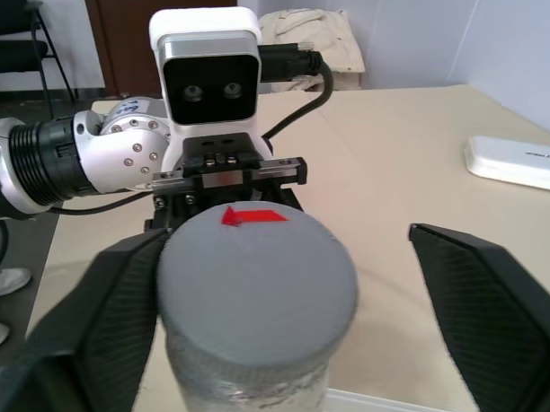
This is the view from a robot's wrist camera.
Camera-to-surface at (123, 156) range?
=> 23.7 centimetres
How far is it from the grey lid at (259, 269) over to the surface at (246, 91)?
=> 11.4 centimetres
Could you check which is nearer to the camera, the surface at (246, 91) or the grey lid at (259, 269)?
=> The grey lid at (259, 269)
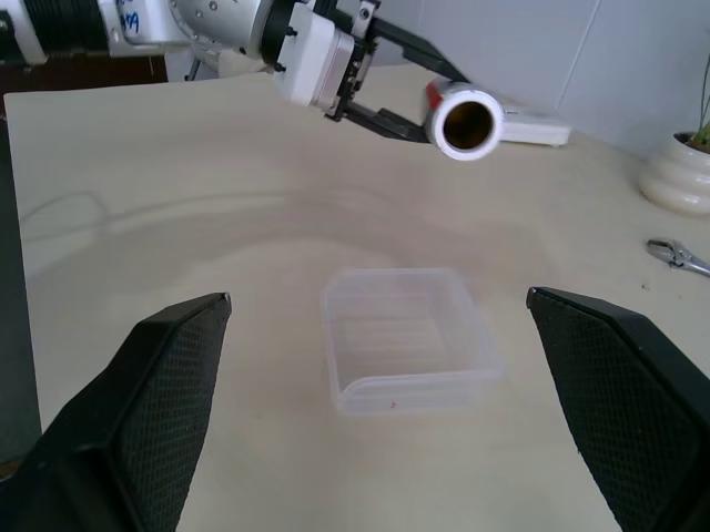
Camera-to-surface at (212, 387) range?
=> 9.1 centimetres
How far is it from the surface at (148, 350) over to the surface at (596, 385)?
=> 7.6 centimetres
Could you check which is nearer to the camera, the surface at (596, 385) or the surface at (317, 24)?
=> The surface at (596, 385)
